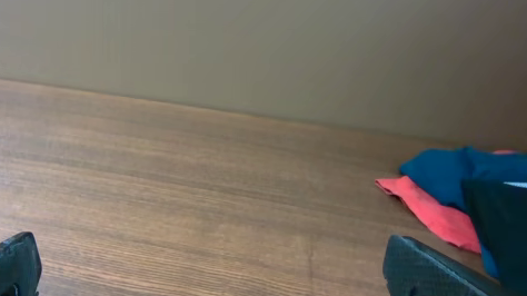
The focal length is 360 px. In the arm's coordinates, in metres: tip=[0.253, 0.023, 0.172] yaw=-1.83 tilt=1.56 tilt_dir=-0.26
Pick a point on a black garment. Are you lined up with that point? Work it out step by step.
Black garment: at (526, 219)
Going straight down, the gripper lands: below the picture
Offset right in the picture ≈ 0.317 m
Offset up in the picture ≈ 0.209 m
Picture right, in the arm's axes = (cos(yaw), sin(yaw)) = (cos(-1.83), sin(-1.83)) = (-0.256, -0.967)
Picture up, in the arm's axes = (-sin(yaw), cos(yaw)) = (0.967, -0.256)
Move = offset right · picture right + offset up · picture up = 0.317 · (-0.256, -0.967) + 0.209 · (0.967, -0.256) = (0.121, -0.360) m
Target = tip + move = (0.253, 0.023) + (0.121, -0.360) = (0.374, -0.337) m
Length of the move = √(0.121² + (-0.360)²) = 0.380 m
Lined up (within 0.02 m)? 0.380 ≥ 0.02, so no
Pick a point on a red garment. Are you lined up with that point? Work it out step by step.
Red garment: at (449, 223)
Going straight down, the gripper lands: below the picture
Offset right in the picture ≈ 0.277 m
Offset up in the picture ≈ 0.246 m
Picture right, in the arm's axes = (cos(yaw), sin(yaw)) = (cos(-1.83), sin(-1.83)) = (-0.256, -0.967)
Picture up, in the arm's axes = (-sin(yaw), cos(yaw)) = (0.967, -0.256)
Move = offset right · picture right + offset up · picture up = 0.277 · (-0.256, -0.967) + 0.246 · (0.967, -0.256) = (0.167, -0.331) m
Target = tip + move = (0.253, 0.023) + (0.167, -0.331) = (0.420, -0.308) m
Length of the move = √(0.167² + (-0.331)²) = 0.371 m
Lined up (within 0.02 m)? 0.371 ≥ 0.02, so no
